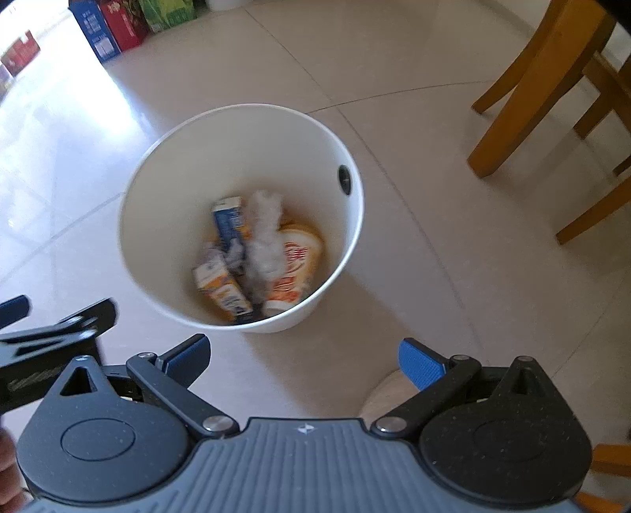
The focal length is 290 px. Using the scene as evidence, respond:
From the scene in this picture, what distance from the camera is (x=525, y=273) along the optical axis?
1.668 feet

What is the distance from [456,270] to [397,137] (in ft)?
1.079

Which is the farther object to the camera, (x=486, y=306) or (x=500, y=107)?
(x=500, y=107)

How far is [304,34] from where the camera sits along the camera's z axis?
28.77 inches

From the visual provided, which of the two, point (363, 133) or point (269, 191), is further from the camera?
point (363, 133)

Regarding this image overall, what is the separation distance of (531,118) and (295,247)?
480mm

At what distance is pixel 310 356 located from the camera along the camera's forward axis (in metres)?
0.474

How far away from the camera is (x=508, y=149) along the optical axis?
0.459m

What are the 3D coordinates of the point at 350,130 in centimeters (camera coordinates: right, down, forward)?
(8.0, -30.9, 60.8)

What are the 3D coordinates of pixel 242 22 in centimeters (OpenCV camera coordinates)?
(-26.7, -89.5, 75.7)

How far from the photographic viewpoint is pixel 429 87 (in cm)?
66.8

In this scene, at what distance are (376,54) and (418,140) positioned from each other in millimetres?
382

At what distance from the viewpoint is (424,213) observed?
0.547 m

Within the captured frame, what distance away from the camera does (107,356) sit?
1.492 feet

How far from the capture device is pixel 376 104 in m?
0.635

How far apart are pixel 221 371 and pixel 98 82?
1112 millimetres

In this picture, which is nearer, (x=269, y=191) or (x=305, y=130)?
(x=305, y=130)
